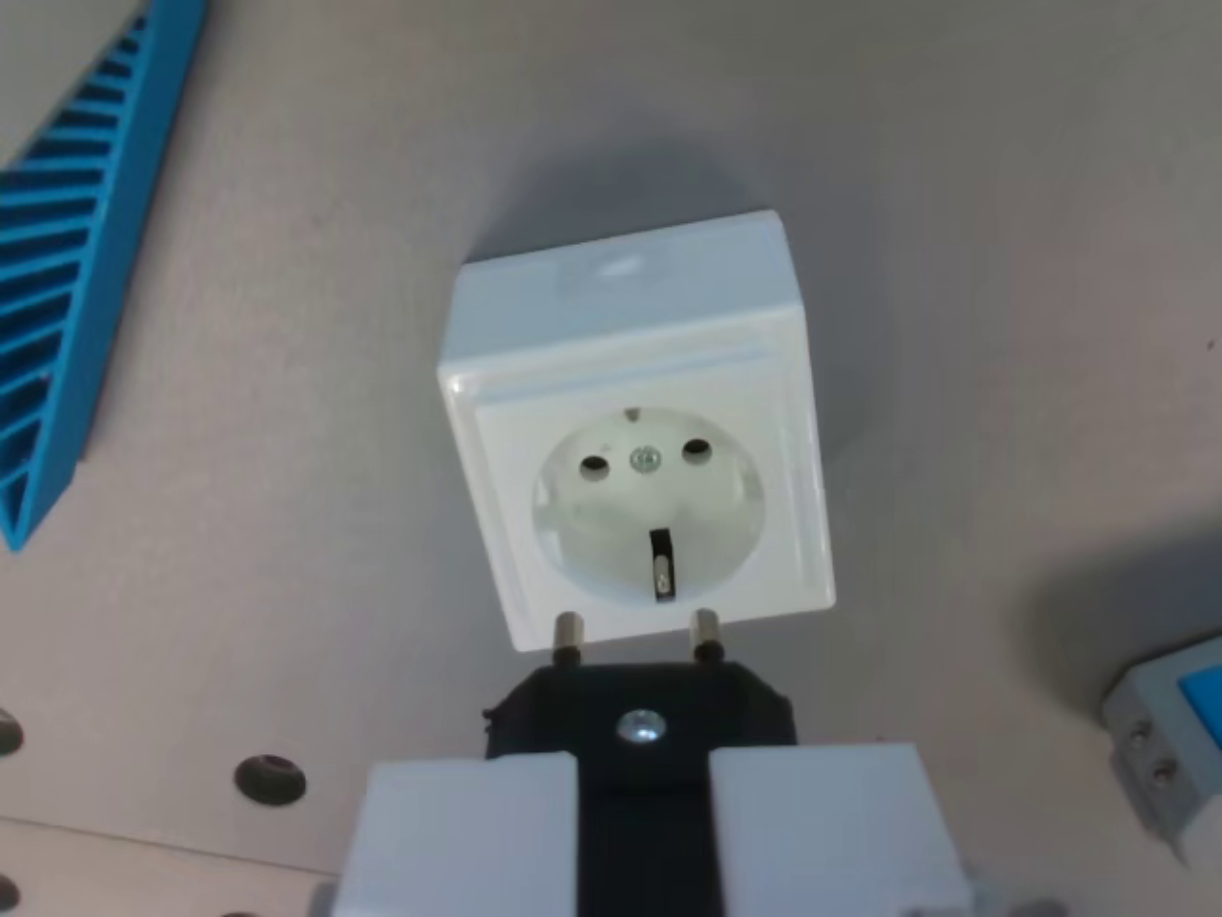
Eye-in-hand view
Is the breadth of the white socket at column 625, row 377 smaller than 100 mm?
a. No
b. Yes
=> b.
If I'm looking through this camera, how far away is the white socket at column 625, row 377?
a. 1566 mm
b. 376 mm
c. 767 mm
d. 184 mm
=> d.
